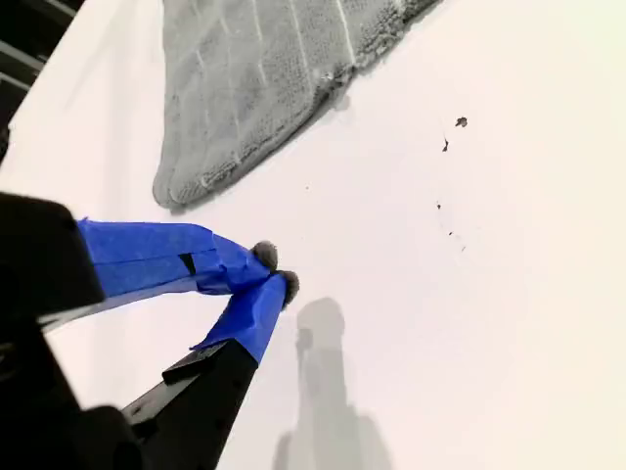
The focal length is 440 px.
The depth of point (119, 72) is 43.2 cm.
Of the two, point (469, 367) and point (389, 59), the one nearest the camera is point (469, 367).
Comparing point (107, 211) with point (314, 114), the object at greater depth is point (107, 211).
Point (334, 363) lies at roughly 14.8 cm from the camera.
From the viewpoint of this photo, point (378, 164) is 15.9 cm away.
